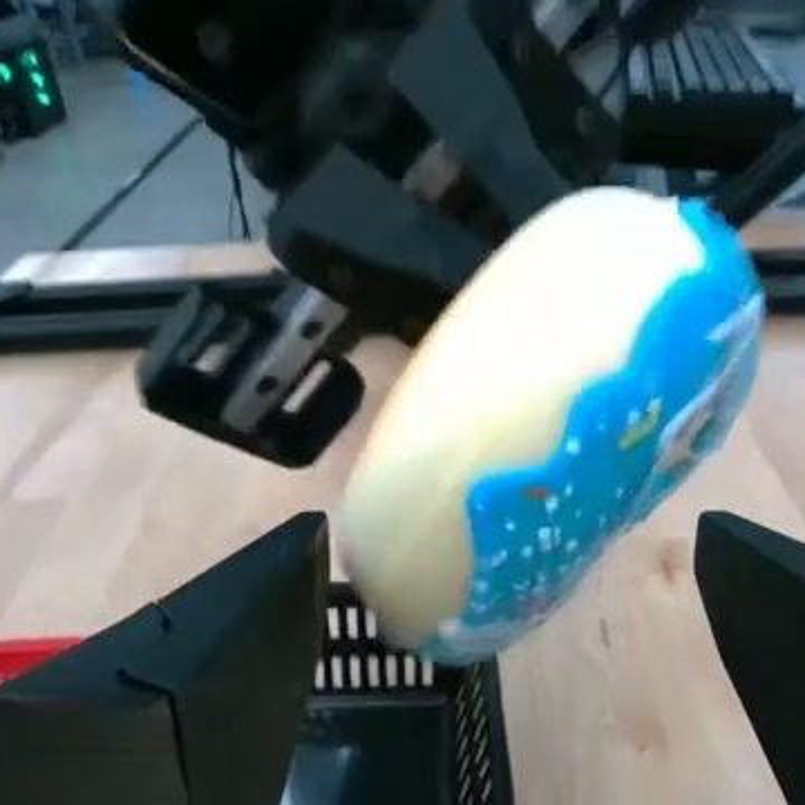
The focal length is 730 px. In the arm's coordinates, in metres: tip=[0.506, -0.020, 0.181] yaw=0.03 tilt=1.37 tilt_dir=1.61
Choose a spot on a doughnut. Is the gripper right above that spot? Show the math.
Doughnut: pixel (562, 425)
Where the gripper would land: (511, 535)
Error right in the image ≈ 0.004 m
Error up in the image ≈ -0.017 m (measured parallel to the ground, though from here the point appears above the landing spot)
Image right, in the arm's axes = (cos(yaw), sin(yaw)) = (cos(0.03), sin(0.03)) = (1.000, 0.030)
Image up, in the arm's axes = (-sin(yaw), cos(yaw)) = (-0.030, 1.000)
Move = error right × image right + error up × image up = 0.004 × (1.000, 0.030) + (-0.017) × (-0.030, 1.000) = (0.005, -0.017) m
Goal = tip + move = (0.506, -0.020) + (0.005, -0.017) = (0.511, -0.037) m
Distance to move = √(0.005² + (-0.017)²) = 0.018 m
Lined up (within 0.02 m)? 0.018 < 0.02, so yes
